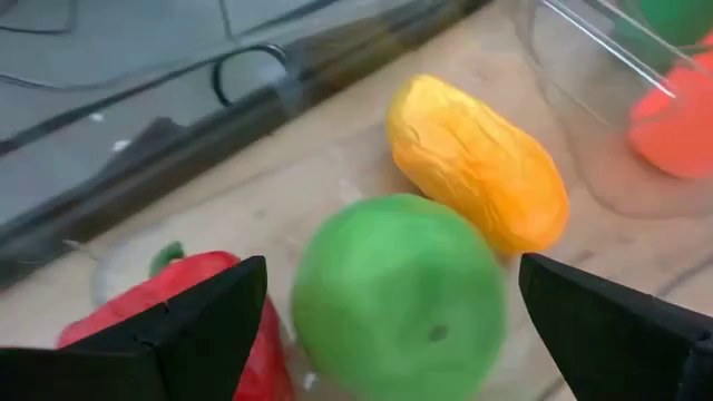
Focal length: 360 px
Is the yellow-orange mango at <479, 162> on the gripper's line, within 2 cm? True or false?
False.
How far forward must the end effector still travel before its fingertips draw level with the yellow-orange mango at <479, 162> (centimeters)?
6.8
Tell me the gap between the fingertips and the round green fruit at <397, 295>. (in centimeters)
0.9
